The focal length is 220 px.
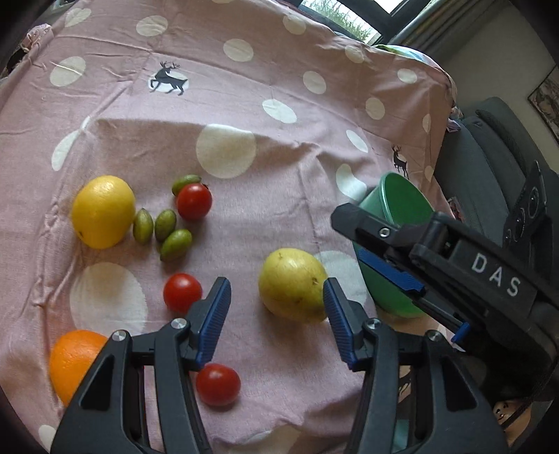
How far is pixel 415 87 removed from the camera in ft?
1.49

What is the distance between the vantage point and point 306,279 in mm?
139

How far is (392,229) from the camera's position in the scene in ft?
0.29

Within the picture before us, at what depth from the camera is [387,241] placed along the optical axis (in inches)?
3.51

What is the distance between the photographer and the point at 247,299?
0.559 ft

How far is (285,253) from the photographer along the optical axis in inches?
6.04

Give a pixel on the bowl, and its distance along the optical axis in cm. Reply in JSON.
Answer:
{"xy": [401, 196], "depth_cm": 29.4}

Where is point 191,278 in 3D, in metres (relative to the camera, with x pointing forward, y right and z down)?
(0.142, -0.063, 0.036)

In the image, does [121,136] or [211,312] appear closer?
[211,312]

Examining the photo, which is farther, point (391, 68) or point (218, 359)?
point (391, 68)

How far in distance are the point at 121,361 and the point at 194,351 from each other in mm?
27

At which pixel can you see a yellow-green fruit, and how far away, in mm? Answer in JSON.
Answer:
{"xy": [291, 283], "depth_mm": 138}

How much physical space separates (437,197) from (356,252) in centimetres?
58.9

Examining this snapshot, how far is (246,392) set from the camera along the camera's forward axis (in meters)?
0.12

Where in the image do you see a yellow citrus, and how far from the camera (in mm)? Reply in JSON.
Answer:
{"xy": [103, 211], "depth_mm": 106}

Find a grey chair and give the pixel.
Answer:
[488, 157]

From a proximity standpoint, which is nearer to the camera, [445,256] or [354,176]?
[445,256]

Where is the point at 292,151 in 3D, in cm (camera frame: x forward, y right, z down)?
(25.1, 1.5, -9.5)

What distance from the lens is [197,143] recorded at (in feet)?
0.65

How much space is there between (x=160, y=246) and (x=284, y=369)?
0.14 meters

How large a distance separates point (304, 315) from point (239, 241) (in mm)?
90
